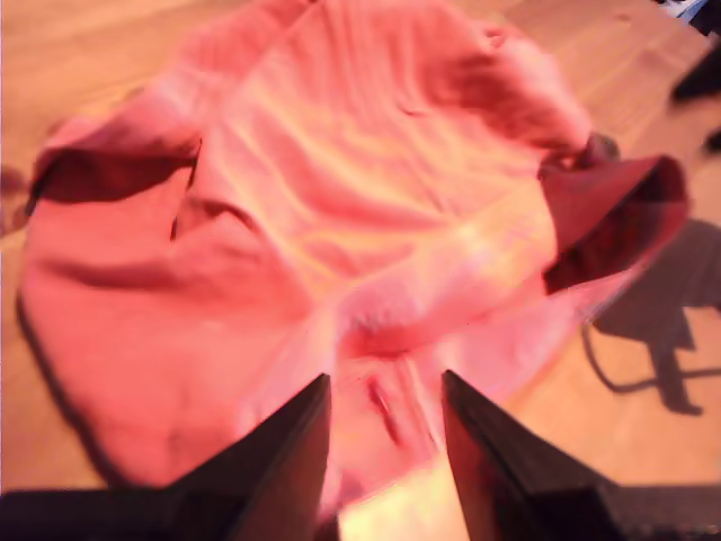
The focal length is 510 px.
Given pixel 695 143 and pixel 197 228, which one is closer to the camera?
pixel 197 228

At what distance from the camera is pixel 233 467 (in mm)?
86

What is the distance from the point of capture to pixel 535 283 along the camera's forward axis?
261 mm

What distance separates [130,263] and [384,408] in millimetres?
116

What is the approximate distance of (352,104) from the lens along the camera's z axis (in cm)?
29.0

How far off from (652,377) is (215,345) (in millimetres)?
209

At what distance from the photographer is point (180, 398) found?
0.183 m

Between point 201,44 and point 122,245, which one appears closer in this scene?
point 122,245

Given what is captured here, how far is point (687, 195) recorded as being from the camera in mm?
260

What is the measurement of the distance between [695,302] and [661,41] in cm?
28.5

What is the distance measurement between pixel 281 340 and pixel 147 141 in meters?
0.093

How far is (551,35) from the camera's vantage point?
40.4 centimetres

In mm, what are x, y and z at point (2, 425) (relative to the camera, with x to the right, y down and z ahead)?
(-119, 47, 164)

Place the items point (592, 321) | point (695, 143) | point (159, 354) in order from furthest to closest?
point (695, 143), point (592, 321), point (159, 354)

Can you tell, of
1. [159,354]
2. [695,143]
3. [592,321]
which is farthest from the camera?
[695,143]

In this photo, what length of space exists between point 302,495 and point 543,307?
0.535 feet

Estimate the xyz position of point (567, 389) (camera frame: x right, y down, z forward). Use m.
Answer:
(0.089, 0.050, 0.236)

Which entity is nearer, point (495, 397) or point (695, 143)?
point (495, 397)

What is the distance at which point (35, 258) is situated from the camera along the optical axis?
19.5 cm

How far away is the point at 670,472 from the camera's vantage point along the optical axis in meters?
0.228

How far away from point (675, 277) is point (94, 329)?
0.300 m

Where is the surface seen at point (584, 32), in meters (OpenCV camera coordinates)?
(0.173, -0.205, 0.421)

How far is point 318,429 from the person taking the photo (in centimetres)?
11.1
